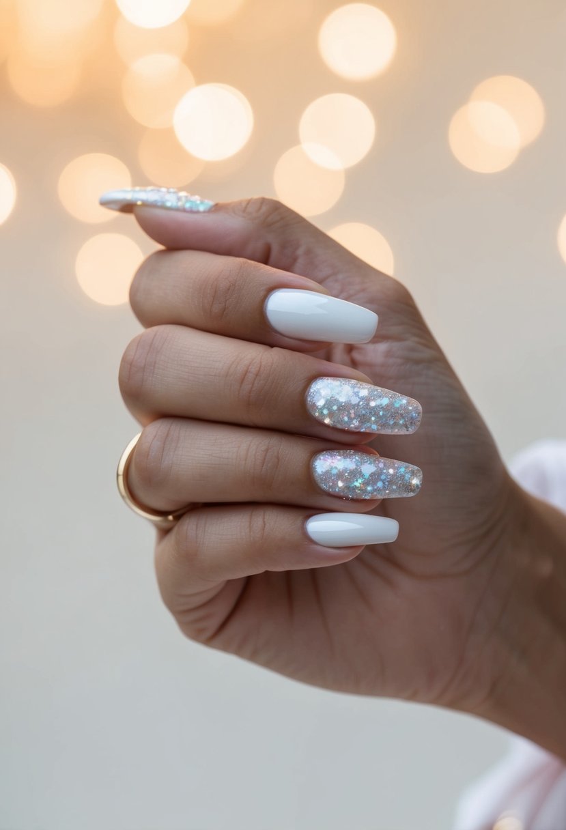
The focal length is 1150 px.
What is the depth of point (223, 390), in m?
0.211
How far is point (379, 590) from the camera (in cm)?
25.0
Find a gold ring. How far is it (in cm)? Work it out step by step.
Location: (132, 504)
Edges: (119, 457), (168, 530)
Apparent span = sqrt((168 - 119)^2 + (530 - 457)^2) = 88 px
Real span: about 1.7 cm
Distance from the camera = focal length * real span / apparent span = 1150 * 1.7 / 88 = 22.2 cm
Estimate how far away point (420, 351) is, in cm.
24.2
